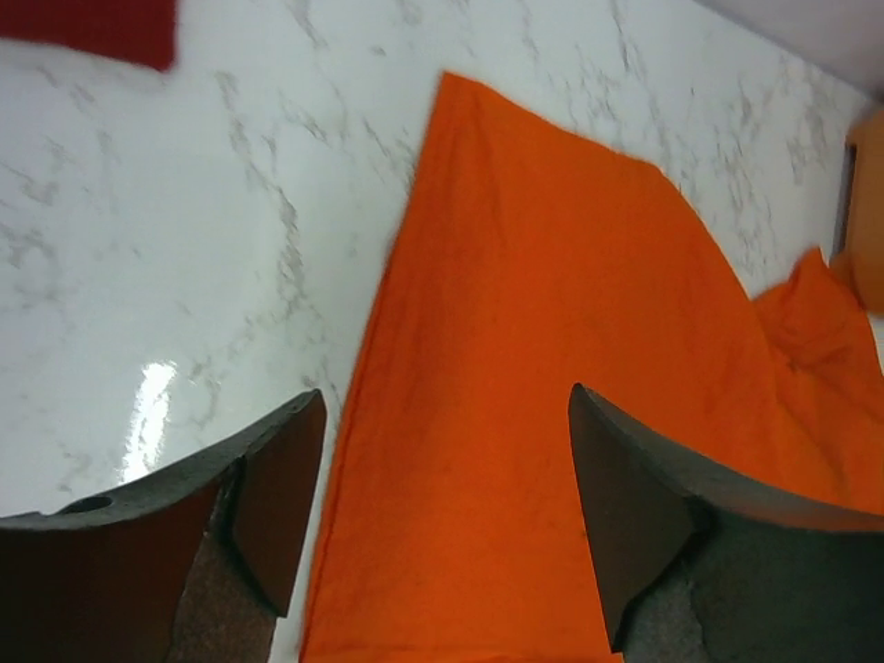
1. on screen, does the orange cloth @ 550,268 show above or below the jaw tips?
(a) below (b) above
(b)
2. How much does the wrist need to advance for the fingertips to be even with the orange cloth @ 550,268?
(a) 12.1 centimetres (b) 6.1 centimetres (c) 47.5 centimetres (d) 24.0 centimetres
(d)
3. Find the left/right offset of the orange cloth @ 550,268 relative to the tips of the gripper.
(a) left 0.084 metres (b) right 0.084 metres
(b)
